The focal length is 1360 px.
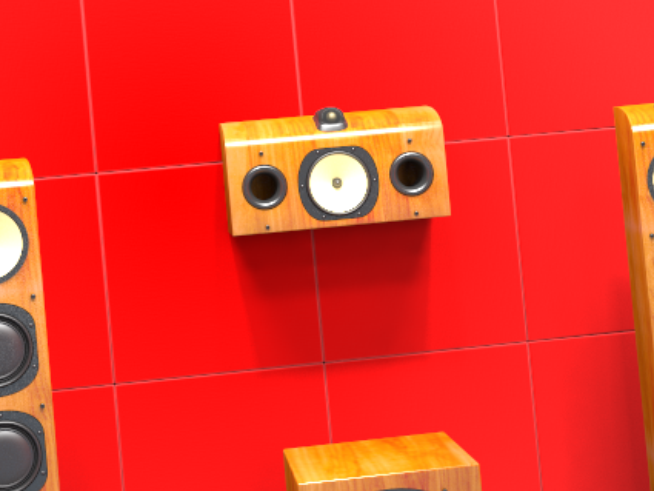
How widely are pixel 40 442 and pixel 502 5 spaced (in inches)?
59.7

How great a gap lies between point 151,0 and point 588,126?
43.6 inches

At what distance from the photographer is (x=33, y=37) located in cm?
319

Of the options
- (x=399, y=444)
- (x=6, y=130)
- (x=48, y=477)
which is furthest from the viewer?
(x=6, y=130)

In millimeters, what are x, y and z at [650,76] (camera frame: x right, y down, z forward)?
(797, -418, 3361)

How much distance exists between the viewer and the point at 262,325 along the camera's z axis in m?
3.28

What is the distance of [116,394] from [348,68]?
37.5 inches

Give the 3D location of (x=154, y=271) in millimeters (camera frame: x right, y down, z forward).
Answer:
(-409, 61, 3245)

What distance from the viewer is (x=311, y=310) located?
10.8ft

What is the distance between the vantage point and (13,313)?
268 centimetres

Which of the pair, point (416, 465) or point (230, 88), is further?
point (230, 88)

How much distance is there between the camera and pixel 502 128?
3.32 metres

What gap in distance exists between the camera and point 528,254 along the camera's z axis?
132 inches

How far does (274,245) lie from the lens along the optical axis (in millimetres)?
3275

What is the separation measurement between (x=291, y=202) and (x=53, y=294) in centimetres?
63

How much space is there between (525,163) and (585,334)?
44 centimetres

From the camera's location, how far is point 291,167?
3039mm

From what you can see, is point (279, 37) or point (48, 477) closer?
point (48, 477)

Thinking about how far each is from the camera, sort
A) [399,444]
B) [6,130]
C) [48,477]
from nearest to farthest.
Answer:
[48,477]
[399,444]
[6,130]

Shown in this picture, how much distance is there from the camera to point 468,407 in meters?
3.35

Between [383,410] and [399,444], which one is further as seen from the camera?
[383,410]

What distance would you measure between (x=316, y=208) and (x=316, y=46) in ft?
1.47

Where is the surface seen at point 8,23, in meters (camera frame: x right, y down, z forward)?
(-0.75, -0.52, 3.18)
